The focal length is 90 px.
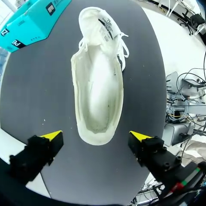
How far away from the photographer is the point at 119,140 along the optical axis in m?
0.22

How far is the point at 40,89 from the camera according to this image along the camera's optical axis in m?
0.22

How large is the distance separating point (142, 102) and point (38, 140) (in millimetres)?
229

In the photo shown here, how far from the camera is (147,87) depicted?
0.726ft

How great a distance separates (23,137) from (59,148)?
0.28 metres

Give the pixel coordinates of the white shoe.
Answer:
[99,82]

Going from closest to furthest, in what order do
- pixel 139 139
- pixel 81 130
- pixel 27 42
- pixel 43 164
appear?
pixel 43 164, pixel 139 139, pixel 81 130, pixel 27 42

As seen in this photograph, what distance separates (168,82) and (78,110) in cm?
101.9

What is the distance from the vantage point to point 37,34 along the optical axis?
0.18m

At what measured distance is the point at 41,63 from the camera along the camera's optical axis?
0.22 metres

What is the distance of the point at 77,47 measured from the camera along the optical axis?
225 millimetres

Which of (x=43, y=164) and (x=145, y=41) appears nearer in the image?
(x=43, y=164)

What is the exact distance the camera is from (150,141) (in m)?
0.07

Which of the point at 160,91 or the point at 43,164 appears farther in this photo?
the point at 160,91

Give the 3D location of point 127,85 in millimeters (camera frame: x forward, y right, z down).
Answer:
(221, 62, -45)

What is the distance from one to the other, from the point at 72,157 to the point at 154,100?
282 mm

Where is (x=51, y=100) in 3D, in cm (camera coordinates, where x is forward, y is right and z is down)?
(22.0, -14.2, -0.7)

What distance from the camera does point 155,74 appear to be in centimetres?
22.3
